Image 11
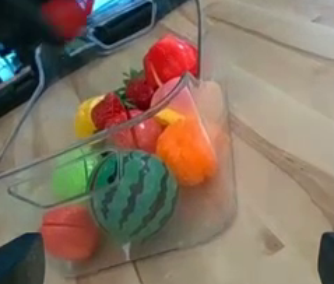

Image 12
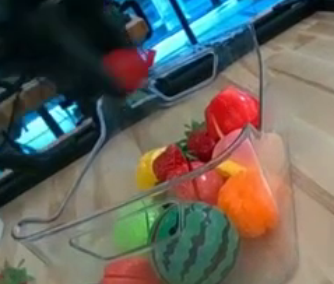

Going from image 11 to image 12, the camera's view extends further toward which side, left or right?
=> Left
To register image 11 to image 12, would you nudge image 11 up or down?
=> Down
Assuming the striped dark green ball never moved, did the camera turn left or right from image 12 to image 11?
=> Right
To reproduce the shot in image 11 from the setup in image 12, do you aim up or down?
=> Down
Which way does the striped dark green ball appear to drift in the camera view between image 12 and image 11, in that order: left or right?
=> Left
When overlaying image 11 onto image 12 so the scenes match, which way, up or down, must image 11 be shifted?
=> Down
